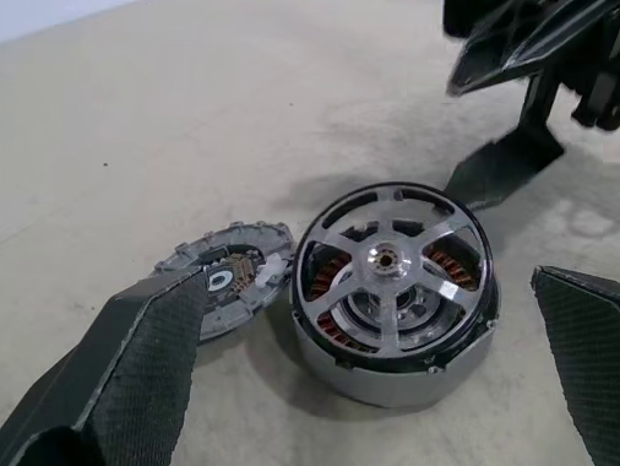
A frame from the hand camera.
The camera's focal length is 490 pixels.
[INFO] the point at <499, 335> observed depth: 7.5 inches
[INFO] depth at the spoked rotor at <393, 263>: 7.1 inches
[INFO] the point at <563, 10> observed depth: 5.8 inches
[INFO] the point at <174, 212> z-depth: 10.9 inches
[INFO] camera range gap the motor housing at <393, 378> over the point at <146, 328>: 3.2 inches
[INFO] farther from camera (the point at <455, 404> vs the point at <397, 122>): the point at <397, 122>
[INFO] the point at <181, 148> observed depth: 13.4 inches
